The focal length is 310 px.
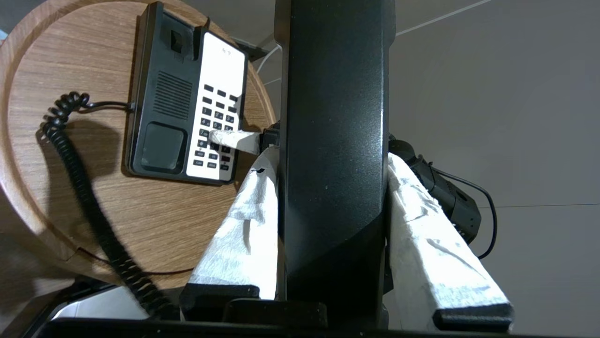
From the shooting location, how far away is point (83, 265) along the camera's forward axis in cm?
33.2

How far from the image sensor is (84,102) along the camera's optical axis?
0.35 metres

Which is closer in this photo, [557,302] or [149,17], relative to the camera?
[149,17]

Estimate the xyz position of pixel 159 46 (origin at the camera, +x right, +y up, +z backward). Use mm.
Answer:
(-180, 162, -384)

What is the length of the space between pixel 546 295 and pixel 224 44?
844 millimetres

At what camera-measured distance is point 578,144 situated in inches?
25.17

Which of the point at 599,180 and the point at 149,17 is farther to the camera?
the point at 599,180

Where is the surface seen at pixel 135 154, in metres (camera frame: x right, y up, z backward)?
(-0.203, 0.023, -0.371)

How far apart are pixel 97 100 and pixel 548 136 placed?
85.6 centimetres

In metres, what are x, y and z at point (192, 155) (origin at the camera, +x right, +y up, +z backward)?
(-0.150, 0.024, -0.419)

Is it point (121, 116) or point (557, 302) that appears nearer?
point (121, 116)

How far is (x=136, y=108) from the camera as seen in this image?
374 mm

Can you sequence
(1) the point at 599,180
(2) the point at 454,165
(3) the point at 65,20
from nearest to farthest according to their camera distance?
(3) the point at 65,20, (1) the point at 599,180, (2) the point at 454,165

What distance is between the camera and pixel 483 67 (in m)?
0.75

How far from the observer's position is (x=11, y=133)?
0.30m

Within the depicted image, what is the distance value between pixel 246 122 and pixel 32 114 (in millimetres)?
300

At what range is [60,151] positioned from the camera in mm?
326

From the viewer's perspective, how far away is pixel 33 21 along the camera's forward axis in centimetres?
32.4

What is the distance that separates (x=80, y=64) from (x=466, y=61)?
81.8 cm

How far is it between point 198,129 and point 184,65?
0.287ft

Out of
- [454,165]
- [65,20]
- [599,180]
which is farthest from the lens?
[454,165]

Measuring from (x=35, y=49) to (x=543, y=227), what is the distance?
940 millimetres

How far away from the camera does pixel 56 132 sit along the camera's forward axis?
1.059ft
